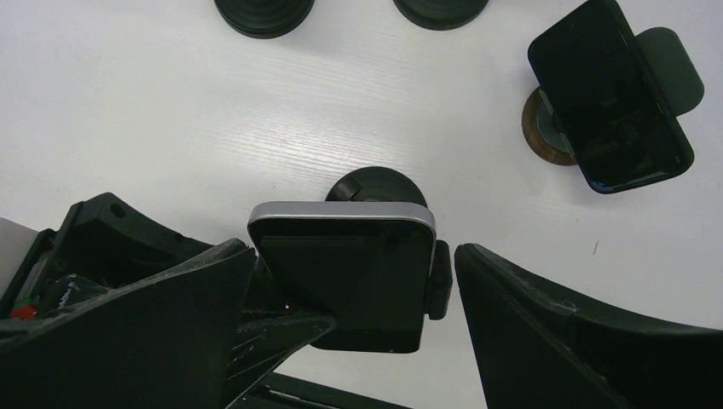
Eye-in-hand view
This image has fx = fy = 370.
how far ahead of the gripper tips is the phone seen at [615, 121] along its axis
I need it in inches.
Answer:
~6.2 inches
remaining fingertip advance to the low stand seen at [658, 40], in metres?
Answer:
~0.177 metres
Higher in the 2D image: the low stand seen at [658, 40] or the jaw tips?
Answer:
The low stand seen at [658, 40]
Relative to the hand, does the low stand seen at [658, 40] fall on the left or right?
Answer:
Right
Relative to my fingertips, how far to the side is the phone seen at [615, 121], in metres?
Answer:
0.209 metres to the right
